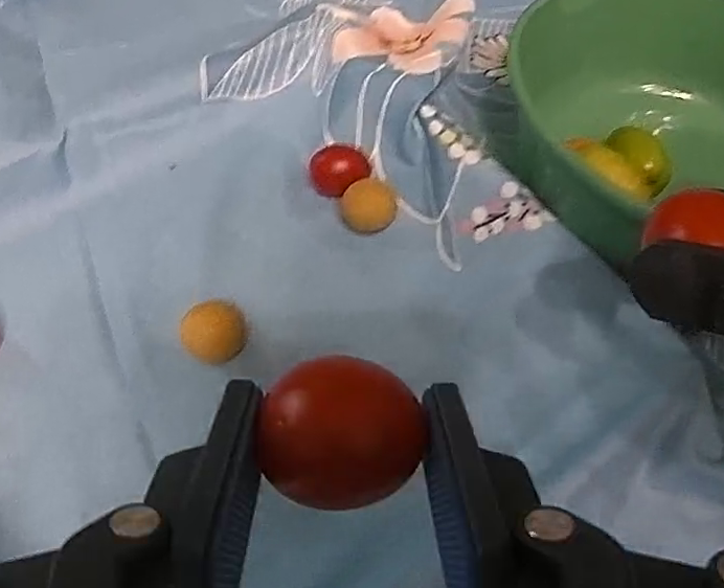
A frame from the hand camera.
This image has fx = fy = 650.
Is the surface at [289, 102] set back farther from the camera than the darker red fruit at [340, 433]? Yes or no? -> yes
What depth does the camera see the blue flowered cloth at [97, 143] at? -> around 31.3 cm
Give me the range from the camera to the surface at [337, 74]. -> around 33.5 cm
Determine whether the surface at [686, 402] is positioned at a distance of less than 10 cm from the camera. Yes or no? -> no
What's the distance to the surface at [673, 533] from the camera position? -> around 21.2 cm
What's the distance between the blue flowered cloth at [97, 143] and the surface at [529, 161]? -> around 21.9 cm
